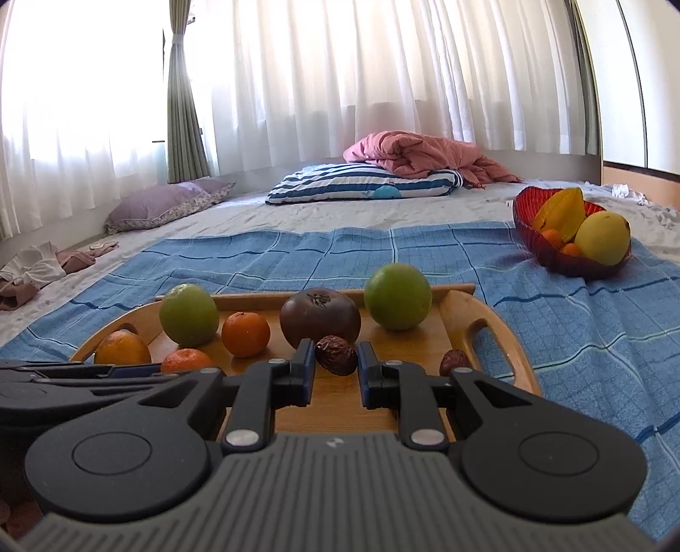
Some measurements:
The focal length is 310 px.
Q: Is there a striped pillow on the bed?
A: Yes, a blue and white one.
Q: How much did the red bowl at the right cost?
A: The photo doesn't show the bowl's price, so I can't tell.
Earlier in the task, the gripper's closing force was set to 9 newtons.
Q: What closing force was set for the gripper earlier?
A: The gripper's closing force was set to 9 newtons.
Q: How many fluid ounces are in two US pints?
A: Two US pints contain 32 US fluid ounces.
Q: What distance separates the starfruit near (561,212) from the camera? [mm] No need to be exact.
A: roughly 387 mm
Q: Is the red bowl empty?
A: No, it holds fruit.
